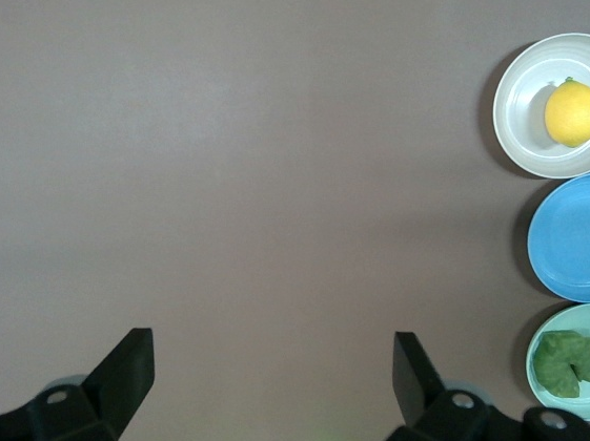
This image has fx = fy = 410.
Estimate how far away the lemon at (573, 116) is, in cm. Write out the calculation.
Real span ≈ 8.0 cm
Endpoints: (560, 143), (588, 86)
Span in pixels = √((588 − 560)² + (143 − 86)²) = 64 px
Depth = focal length × real span ÷ span in pixels = 410 × 8.0 ÷ 64 = 51.2 cm
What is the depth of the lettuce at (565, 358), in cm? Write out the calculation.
Real span ≈ 9.8 cm
Endpoints: (546, 332), (582, 381)
Span in pixels = √((582 − 546)² + (381 − 332)²) = 61 px
Depth = focal length × real span ÷ span in pixels = 410 × 9.8 ÷ 61 = 65.9 cm
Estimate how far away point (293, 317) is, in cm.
65.4
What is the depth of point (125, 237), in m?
0.64
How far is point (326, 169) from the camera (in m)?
0.61
